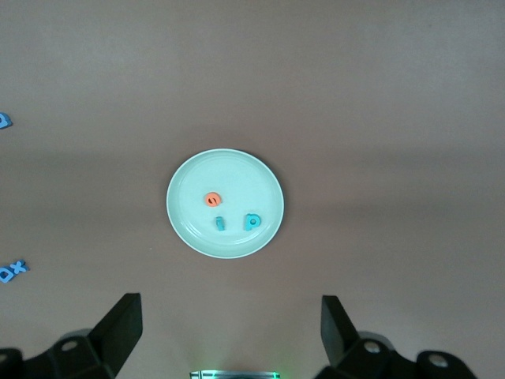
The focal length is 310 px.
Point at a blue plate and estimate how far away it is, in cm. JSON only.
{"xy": [232, 229], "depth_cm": 55.1}
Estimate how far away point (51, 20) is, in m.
0.457
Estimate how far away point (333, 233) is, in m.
0.552
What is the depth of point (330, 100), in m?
0.481
